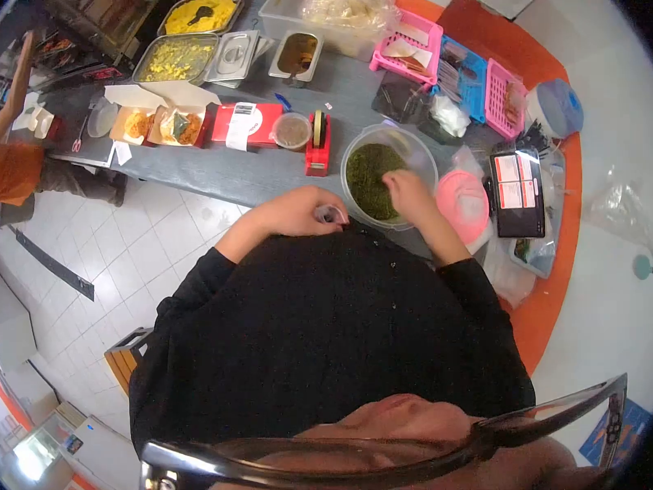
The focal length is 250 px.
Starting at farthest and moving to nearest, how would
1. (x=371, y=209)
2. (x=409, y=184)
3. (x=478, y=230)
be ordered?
(x=478, y=230), (x=371, y=209), (x=409, y=184)

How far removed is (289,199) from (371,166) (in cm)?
29.4

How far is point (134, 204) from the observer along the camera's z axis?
4.468 ft

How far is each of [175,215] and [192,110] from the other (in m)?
0.995

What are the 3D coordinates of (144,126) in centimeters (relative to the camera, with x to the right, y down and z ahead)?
(-54.4, -36.0, 54.9)

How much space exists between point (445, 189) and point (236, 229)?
55.8 cm

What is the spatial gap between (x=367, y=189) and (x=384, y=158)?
0.094 meters

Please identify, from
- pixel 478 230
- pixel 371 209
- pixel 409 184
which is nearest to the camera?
pixel 409 184

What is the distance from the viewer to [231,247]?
354 millimetres

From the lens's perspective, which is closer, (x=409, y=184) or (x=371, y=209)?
(x=409, y=184)

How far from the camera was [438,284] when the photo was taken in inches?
15.69

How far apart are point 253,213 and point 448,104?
61.1cm

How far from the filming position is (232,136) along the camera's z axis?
56.1cm

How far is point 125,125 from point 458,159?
1.051 meters

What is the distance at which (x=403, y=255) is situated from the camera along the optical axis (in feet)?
1.234

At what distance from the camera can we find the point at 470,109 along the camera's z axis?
2.027 ft

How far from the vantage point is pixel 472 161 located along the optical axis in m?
0.666

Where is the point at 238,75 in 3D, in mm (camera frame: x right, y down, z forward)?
(-211, -421, 489)

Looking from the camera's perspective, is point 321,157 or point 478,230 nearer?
point 321,157

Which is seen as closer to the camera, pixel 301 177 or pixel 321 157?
pixel 321 157

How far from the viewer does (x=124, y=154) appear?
23.04 inches

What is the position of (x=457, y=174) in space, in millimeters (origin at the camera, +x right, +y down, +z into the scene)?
(379, -198, 633)

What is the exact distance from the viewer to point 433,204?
0.447 metres
